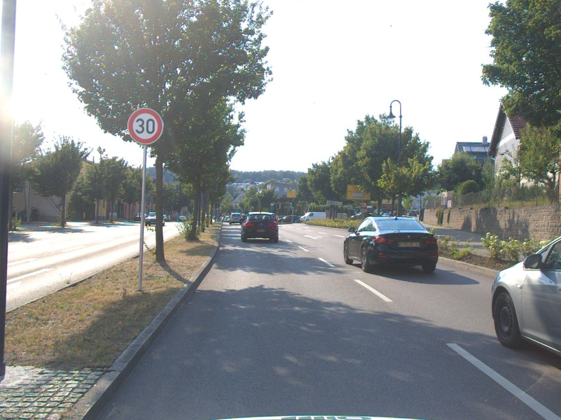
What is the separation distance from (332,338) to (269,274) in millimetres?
6862

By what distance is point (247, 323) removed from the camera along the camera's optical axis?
7.64 meters

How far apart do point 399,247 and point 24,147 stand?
29.8 m

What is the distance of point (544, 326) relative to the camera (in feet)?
18.5

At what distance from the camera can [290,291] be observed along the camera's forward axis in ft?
35.3

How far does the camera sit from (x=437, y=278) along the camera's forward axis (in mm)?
13122

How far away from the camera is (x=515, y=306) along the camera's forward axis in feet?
20.7

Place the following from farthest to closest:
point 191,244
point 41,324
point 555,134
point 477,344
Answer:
point 191,244, point 555,134, point 41,324, point 477,344

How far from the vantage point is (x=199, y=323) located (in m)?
7.64

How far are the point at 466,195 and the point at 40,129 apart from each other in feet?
127

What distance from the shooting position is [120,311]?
25.7 feet

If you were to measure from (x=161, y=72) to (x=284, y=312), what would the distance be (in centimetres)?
857

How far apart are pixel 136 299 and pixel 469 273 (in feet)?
28.7

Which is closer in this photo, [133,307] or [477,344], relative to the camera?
[477,344]

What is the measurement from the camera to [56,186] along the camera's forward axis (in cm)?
4745

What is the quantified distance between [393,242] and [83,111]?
794 cm

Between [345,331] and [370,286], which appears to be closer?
[345,331]

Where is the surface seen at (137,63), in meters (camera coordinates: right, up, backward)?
(-3.11, 3.04, -12.40)

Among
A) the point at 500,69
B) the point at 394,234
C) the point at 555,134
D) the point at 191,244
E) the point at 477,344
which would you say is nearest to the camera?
the point at 477,344

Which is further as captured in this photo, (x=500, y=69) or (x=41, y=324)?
(x=500, y=69)

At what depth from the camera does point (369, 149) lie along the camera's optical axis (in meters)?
35.8

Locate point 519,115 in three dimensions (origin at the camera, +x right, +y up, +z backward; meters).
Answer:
(5.27, 1.98, -12.33)

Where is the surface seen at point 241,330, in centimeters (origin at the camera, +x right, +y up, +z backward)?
(-51, -151, -745)
